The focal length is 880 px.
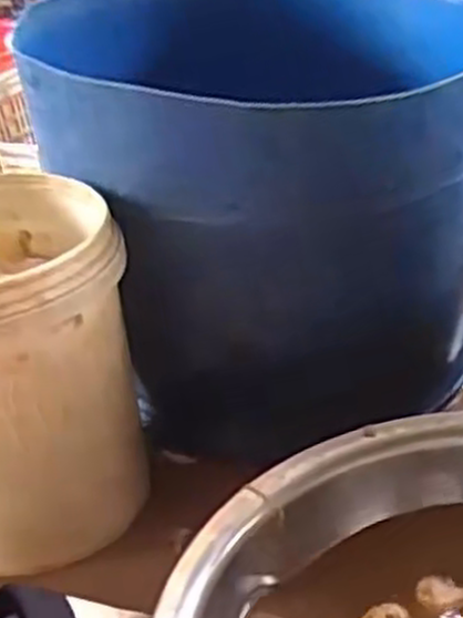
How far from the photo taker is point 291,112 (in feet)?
3.096

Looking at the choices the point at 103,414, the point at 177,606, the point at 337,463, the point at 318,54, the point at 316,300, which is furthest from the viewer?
the point at 318,54

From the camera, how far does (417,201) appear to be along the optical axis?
1.023 meters

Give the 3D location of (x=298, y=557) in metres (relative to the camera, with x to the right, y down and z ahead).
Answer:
(0.066, 0.248, 0.852)

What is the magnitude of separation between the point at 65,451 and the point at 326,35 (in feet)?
2.799

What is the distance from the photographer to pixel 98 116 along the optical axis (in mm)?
1033

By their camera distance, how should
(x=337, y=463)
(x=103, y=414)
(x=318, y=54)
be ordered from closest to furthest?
(x=337, y=463), (x=103, y=414), (x=318, y=54)

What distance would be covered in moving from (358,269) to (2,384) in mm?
441

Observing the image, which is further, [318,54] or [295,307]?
[318,54]

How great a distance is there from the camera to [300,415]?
1.200 meters

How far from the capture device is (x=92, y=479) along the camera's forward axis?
3.129 feet

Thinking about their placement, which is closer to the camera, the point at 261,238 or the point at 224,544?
the point at 224,544

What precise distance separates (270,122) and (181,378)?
14.37 inches

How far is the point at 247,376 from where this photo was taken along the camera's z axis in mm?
1159

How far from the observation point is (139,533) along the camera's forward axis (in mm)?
1102

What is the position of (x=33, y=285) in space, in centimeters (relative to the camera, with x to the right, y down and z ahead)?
(-18.5, -2.0, 86.4)

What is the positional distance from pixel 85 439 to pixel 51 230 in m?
0.294

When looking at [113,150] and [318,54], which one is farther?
[318,54]

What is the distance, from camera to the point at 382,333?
1.149m

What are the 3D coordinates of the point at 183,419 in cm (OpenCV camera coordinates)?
(-6.4, 15.1, 118.9)

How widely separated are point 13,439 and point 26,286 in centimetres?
16.4

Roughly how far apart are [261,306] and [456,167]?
0.943 ft

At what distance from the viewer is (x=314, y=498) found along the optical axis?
863 millimetres
